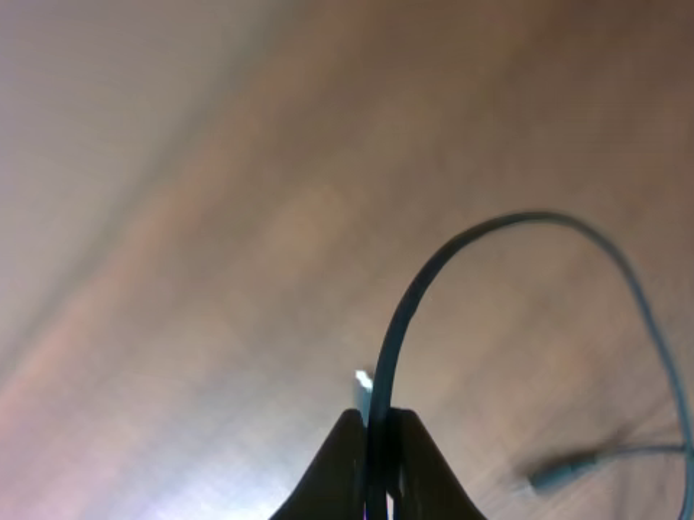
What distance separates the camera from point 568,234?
0.27 meters

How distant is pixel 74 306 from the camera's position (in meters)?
0.46

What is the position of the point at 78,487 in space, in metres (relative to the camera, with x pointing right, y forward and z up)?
(-0.228, 0.416, -0.195)

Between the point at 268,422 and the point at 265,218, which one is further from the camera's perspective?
the point at 265,218

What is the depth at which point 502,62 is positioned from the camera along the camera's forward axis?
1.027 feet

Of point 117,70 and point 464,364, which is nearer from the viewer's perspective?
point 464,364

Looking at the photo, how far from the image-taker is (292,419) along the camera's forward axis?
33.5 cm

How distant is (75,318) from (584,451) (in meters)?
0.44

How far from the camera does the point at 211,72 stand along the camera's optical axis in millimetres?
444

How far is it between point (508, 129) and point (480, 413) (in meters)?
0.18

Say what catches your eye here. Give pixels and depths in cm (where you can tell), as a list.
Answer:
- thin cord [503, 218]
- plug [558, 474]: 25.2 cm

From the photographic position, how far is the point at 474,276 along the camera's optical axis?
29.4 cm

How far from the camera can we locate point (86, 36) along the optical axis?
0.37 m

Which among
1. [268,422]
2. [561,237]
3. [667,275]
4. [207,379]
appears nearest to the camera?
[667,275]

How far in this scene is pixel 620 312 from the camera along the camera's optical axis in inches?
9.92

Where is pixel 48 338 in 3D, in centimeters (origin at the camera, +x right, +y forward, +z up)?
(-28.7, 47.3, -7.6)

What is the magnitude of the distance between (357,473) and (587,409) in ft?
0.76

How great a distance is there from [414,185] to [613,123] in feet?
0.43
